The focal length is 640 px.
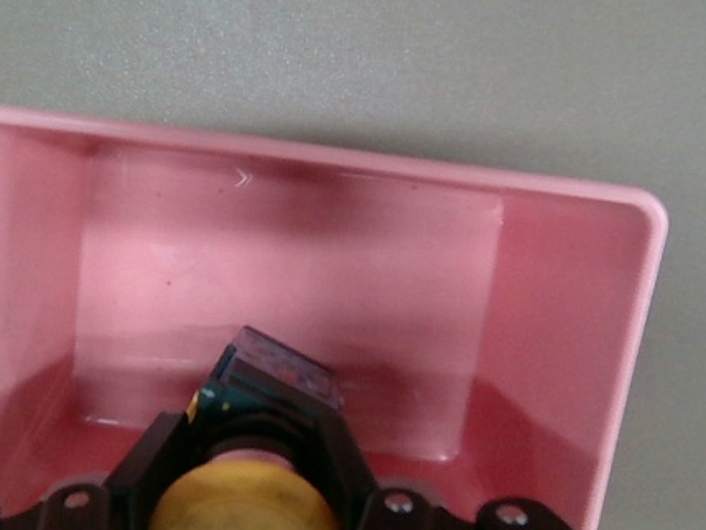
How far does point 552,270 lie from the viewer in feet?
0.573

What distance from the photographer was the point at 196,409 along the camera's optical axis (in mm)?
164

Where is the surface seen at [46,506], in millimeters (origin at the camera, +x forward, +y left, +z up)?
(114, 56, -44)

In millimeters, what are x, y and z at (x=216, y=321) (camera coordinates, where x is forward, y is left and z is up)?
(200, 43, -18)

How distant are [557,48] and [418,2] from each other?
0.146 feet

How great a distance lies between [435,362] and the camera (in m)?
0.212

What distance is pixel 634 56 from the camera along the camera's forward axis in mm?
197

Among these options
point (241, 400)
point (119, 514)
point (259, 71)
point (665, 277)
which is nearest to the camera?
point (119, 514)

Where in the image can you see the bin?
(293, 162)

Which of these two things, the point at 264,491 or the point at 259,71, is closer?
the point at 264,491

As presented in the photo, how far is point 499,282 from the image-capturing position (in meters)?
0.202

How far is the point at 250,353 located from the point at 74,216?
65mm

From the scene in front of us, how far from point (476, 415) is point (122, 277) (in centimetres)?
12.0

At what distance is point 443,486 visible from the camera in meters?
0.212

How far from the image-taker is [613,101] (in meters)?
0.199

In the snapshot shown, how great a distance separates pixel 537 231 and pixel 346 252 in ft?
0.185

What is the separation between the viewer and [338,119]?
191 mm

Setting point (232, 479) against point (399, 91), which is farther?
point (399, 91)
